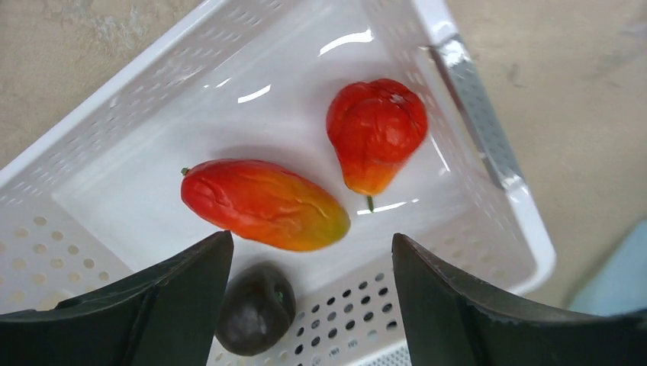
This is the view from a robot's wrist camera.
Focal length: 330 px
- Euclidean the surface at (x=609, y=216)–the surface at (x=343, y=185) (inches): 8.6
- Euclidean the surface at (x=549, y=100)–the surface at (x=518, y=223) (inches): 4.4
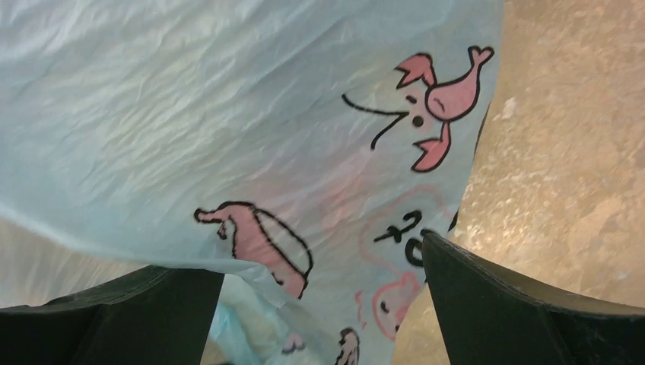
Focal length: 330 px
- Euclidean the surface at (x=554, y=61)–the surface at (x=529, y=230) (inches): 4.9
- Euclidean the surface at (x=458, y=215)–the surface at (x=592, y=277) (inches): 4.3
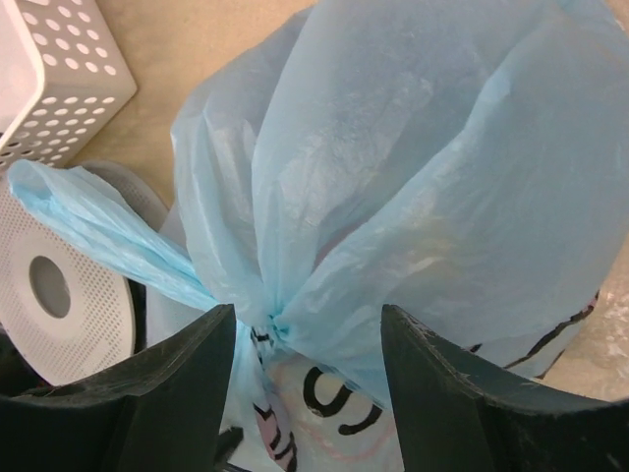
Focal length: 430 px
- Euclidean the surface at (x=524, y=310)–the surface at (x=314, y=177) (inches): 3.4
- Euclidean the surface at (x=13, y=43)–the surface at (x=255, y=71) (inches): 13.7
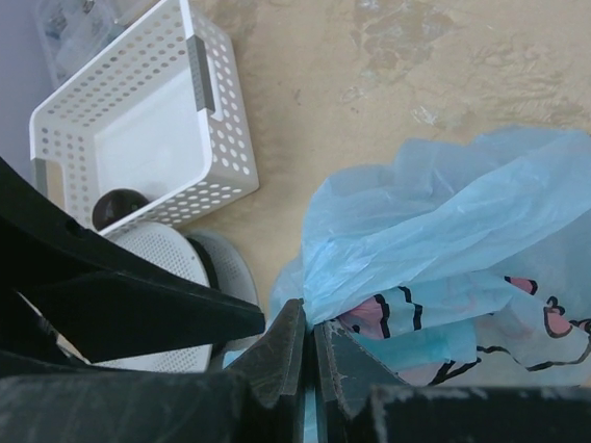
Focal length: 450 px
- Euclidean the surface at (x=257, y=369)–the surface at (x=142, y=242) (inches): 16.0
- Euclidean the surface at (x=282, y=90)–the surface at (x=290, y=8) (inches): 3.5
